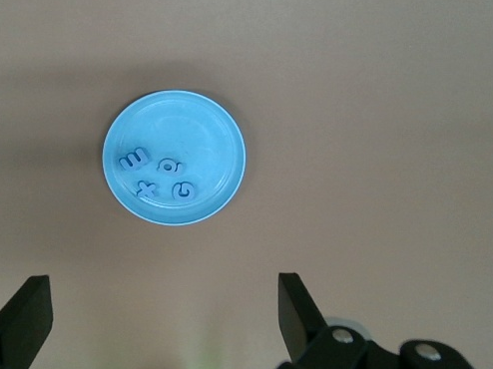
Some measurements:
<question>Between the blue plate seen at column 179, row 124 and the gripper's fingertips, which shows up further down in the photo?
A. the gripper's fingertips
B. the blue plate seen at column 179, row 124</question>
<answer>A. the gripper's fingertips</answer>
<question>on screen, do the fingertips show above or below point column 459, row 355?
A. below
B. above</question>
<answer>B. above</answer>
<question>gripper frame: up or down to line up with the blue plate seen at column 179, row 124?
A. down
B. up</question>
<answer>B. up</answer>
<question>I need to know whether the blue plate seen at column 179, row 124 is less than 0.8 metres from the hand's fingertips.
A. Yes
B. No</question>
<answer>A. Yes</answer>
